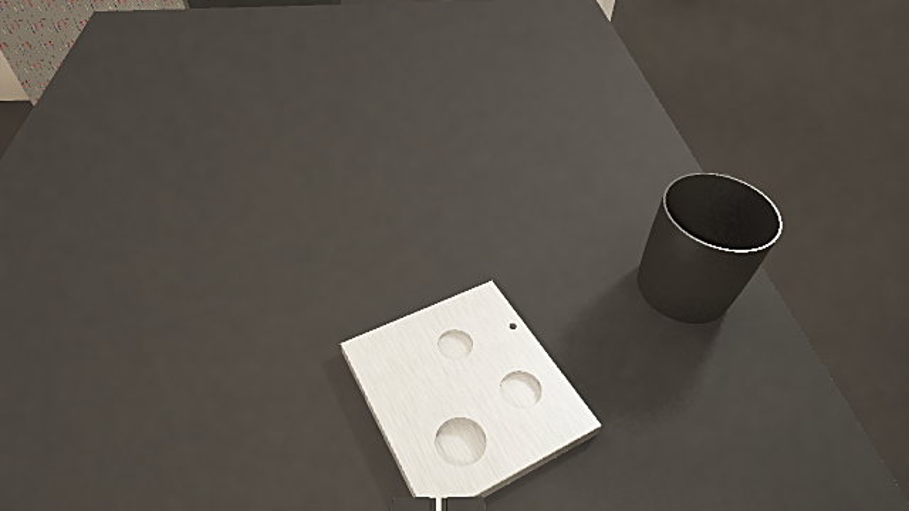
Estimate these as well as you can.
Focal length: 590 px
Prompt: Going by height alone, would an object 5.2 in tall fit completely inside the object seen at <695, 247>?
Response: no

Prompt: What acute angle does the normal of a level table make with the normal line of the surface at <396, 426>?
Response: approximately 0°

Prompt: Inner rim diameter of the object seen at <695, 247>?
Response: approximately 2.8 in

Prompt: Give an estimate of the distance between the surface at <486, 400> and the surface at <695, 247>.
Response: approximately 6.3 in

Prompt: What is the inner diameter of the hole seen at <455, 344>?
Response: approximately 0.9 in

